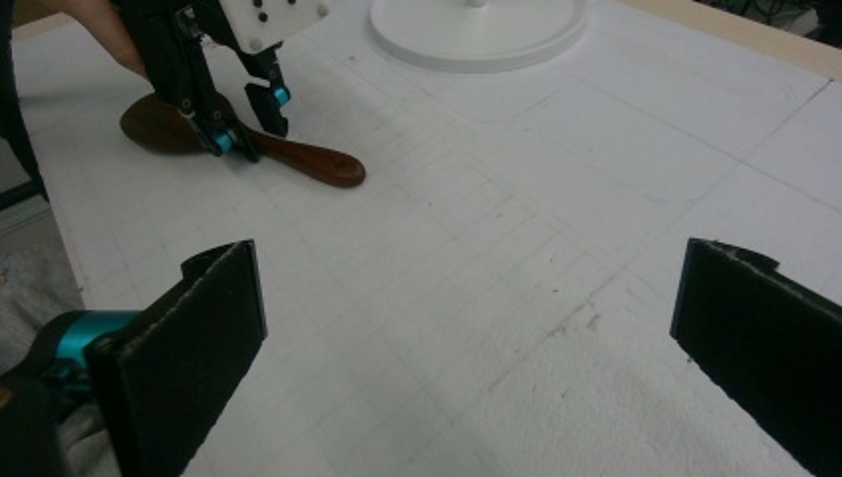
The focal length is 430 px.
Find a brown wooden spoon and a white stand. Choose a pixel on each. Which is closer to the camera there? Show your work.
Brown wooden spoon: pixel (153, 124), depth: about 33.2 cm
White stand: pixel (447, 34), depth: about 38.2 cm
Depths: 33.2 < 38.2
Answer: brown wooden spoon
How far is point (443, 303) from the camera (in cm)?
23.3
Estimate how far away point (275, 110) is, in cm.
30.9
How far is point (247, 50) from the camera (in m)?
0.241
